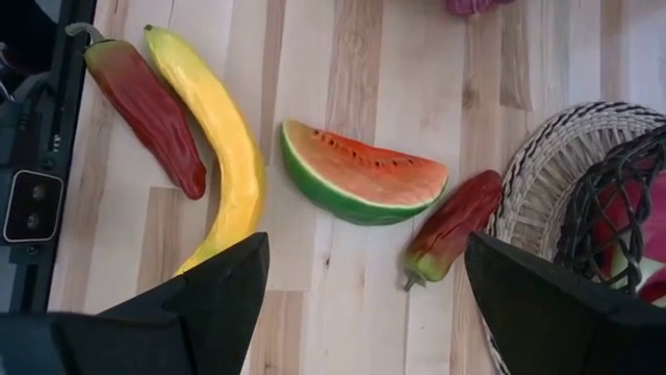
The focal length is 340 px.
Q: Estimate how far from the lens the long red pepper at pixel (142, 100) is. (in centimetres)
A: 23.7 cm
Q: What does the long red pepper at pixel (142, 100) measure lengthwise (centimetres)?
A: 15.4 cm
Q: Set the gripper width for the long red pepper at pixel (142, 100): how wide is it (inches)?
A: 1.5 in
